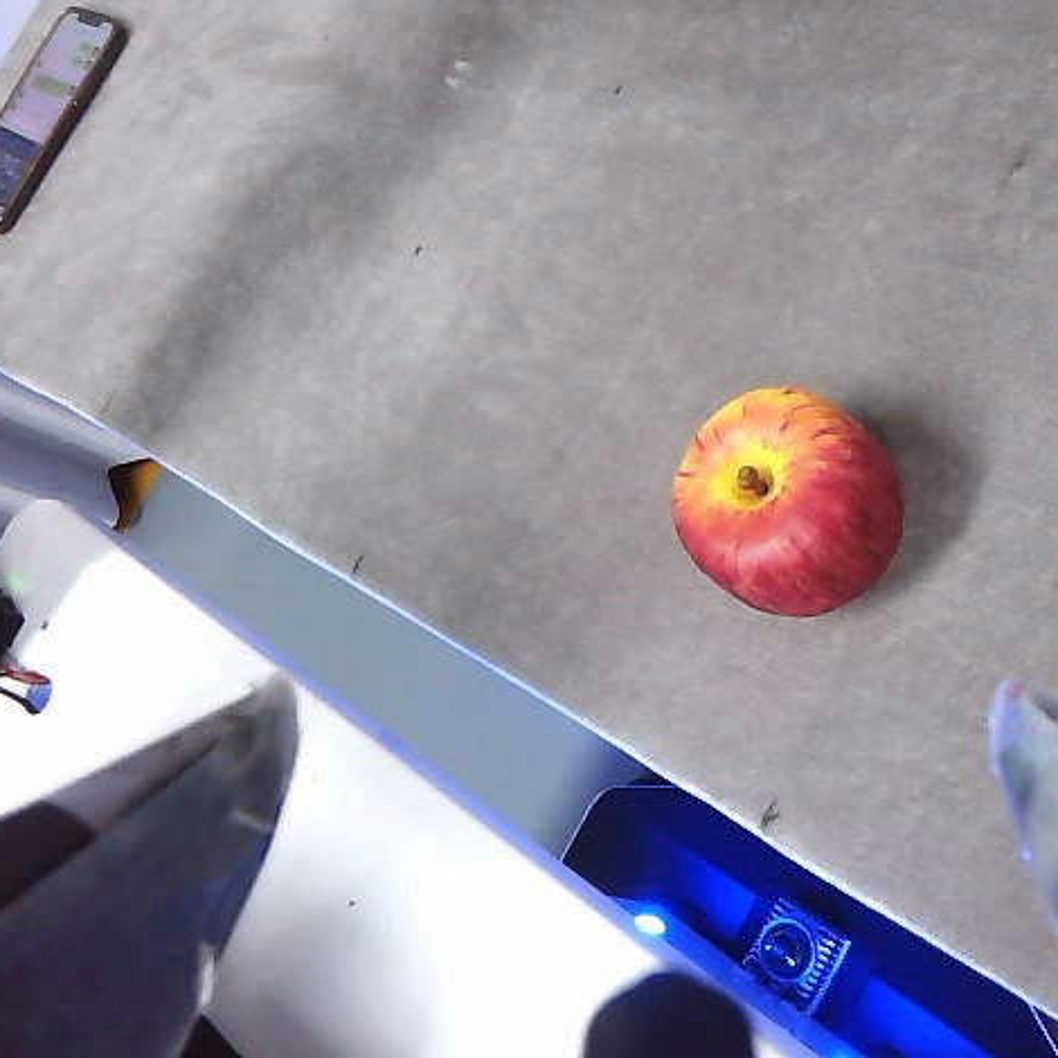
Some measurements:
Of the phone and the apple, the one nearer the lens is the apple.
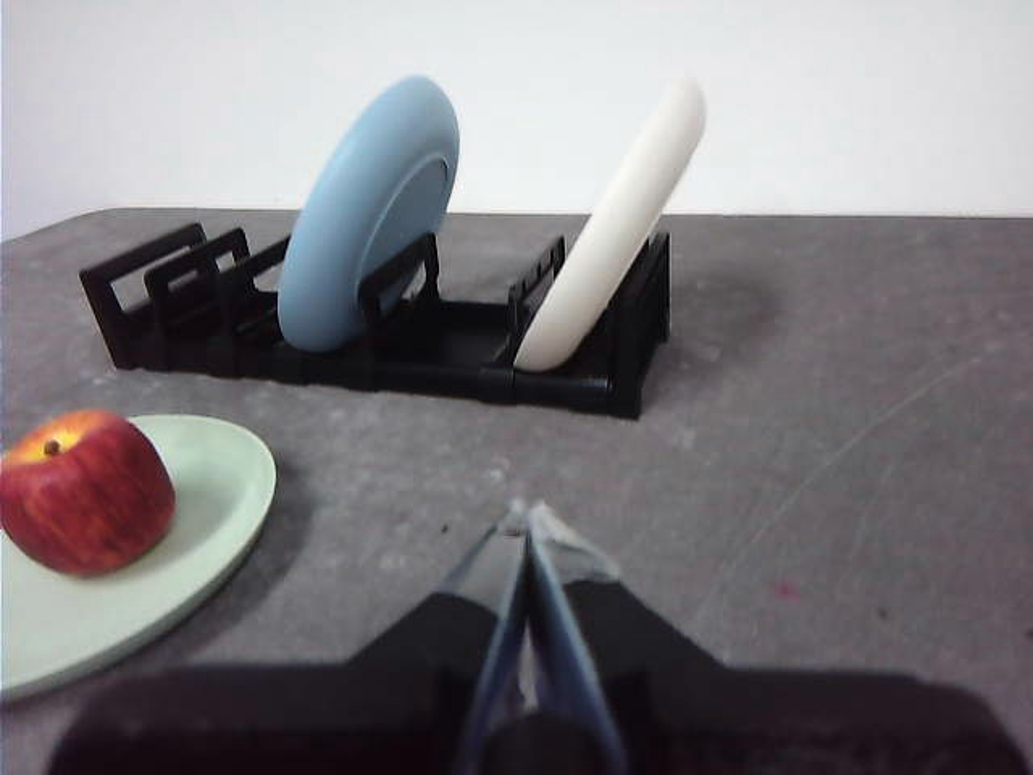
Of the rack and the apple, the one nearer the lens is the apple.
